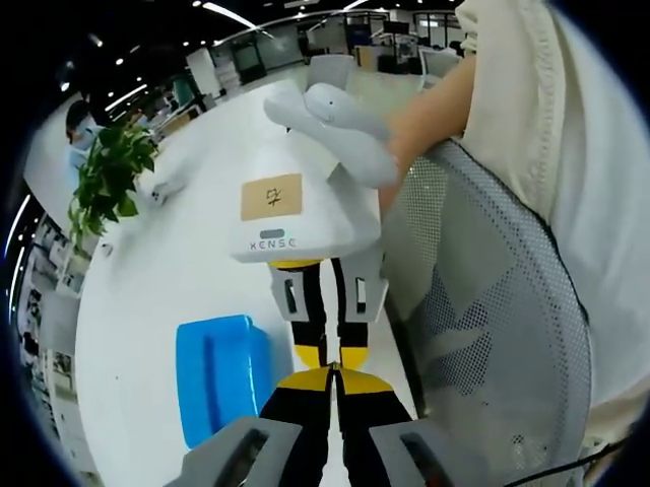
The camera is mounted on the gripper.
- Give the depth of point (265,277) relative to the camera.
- Close to 29.5 centimetres.
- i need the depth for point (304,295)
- Close to 15.1 centimetres.
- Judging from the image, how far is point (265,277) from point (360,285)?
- Around 19.0 centimetres.
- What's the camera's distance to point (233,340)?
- 25.2 centimetres from the camera.
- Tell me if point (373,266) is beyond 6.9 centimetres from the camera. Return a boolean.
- true
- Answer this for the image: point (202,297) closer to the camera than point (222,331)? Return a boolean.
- false
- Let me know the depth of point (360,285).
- 14.6 centimetres from the camera.
